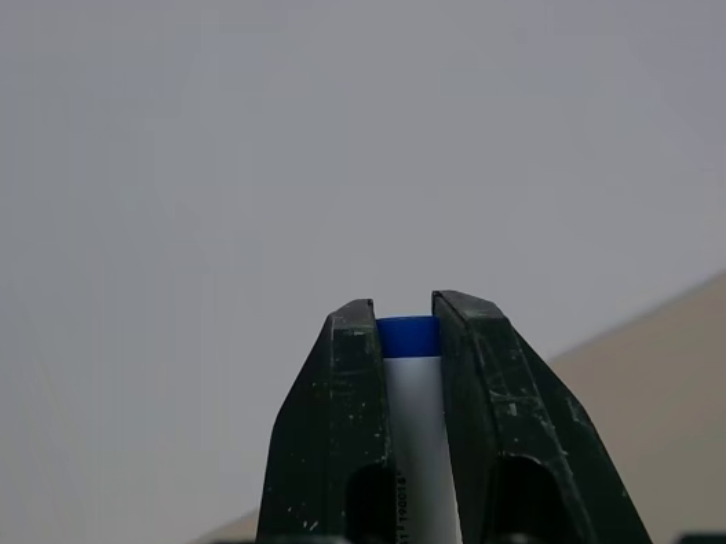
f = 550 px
**Question:** Quick one: depth of point (466, 349) (millimeters)? Roughly is fine. Answer in a sentence.
**Answer:** The depth is 76 mm.

**Question:** Not the pixel distance, the real one: how far is point (375, 360) from point (418, 371) (millimeters)? Roughly is fine. Answer in a sentence.
**Answer:** That's roughly 18 mm.

**Question:** Distance from camera to point (314, 389): does it exceed 100 mm?
**Answer:** No.

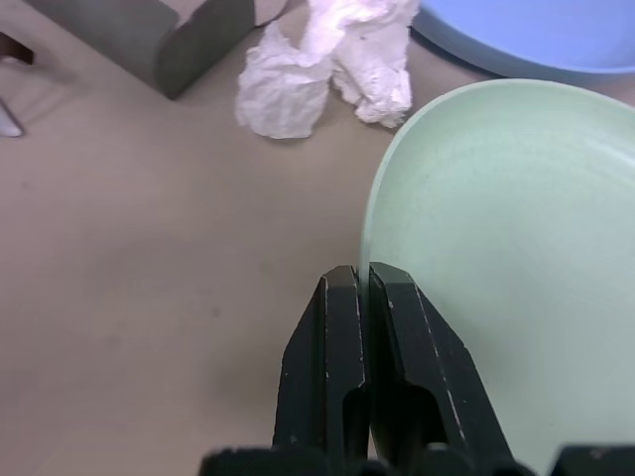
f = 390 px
**Question:** Quick one: depth of point (165, 211) (millimeters)? Roughly is fine. Answer in a sentence.
**Answer:** The depth is 150 mm.

**Question:** Not the pixel distance, the real one: how far is point (428, 182) from point (504, 231) (millimeters)? Roughly is fine. Answer in a sentence.
**Answer:** That's roughly 32 mm.

**Question:** Distance from camera to point (482, 111): does it exceed 320 mm?
**Answer:** No.

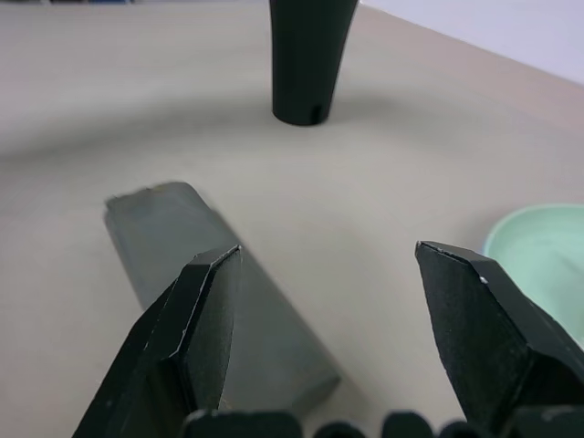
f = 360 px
**Question:** Quick one: depth of point (496, 301) (millimeters)? Roughly is fine. Answer in a sentence.
**Answer:** The depth is 66 mm.

**Question:** Not the pixel distance, the real one: how far is point (496, 301) from point (235, 233) (millimeters)? Roughly is fine. Answer in a sentence.
**Answer:** That's roughly 184 mm.

**Question:** Distance from camera to point (142, 279): does it exceed 270 mm?
**Answer:** No.

